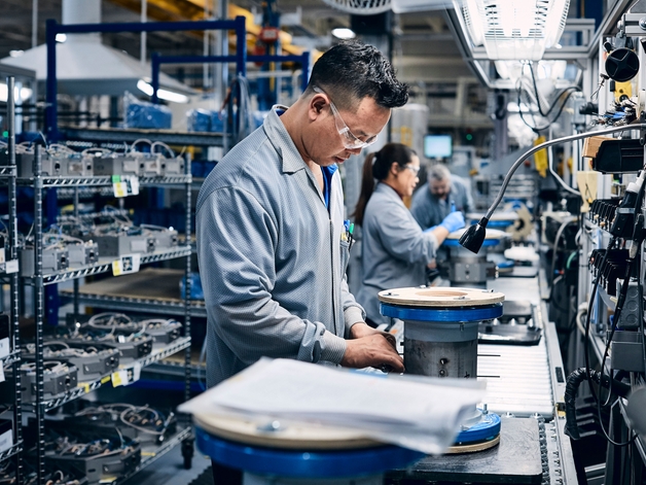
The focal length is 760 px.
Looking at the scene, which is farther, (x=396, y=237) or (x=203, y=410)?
(x=396, y=237)

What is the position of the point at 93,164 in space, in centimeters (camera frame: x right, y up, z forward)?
(-109, 37, 359)

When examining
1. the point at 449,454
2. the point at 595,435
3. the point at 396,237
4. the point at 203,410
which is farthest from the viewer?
the point at 396,237

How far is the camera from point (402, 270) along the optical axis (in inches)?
169

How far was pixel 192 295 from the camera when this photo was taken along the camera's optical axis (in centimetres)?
484

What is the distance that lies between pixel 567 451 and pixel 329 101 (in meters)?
1.12

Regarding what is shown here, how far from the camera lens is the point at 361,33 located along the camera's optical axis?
6922 mm

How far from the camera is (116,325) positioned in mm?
4156

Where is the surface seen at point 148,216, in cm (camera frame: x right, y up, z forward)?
(-118, 17, 511)

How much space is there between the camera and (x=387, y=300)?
6.07 ft

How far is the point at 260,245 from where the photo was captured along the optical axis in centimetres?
177

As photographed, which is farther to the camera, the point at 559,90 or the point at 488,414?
the point at 559,90

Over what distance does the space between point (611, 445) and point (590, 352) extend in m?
1.54

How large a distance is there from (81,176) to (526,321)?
210 cm

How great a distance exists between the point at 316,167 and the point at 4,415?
1.80 meters

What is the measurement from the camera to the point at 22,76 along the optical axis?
258 inches

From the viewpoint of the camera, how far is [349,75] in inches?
74.1

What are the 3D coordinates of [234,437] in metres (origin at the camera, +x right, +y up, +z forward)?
(-0.12, -0.26, 1.01)

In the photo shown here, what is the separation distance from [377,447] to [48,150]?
9.09 feet

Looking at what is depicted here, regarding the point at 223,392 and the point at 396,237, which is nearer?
the point at 223,392

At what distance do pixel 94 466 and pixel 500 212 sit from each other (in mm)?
4135

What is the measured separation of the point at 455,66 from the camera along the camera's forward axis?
58.9ft

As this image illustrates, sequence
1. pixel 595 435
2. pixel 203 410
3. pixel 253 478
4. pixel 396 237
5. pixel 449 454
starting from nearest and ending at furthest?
pixel 203 410
pixel 253 478
pixel 449 454
pixel 595 435
pixel 396 237
